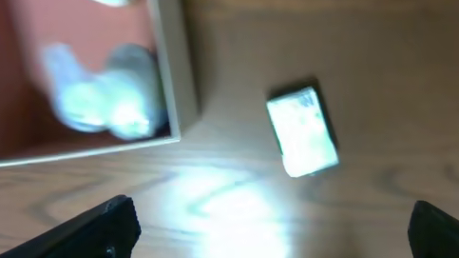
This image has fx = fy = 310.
Q: How much does the wrist need to advance for the fingertips to be even with the box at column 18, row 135?
A: Depth-wise, along the approach, the box lies in front of the fingers by 8.5 inches.
Q: Would you say the box is left or right of the gripper?
A: Relative to my fingers, the box is on my left.
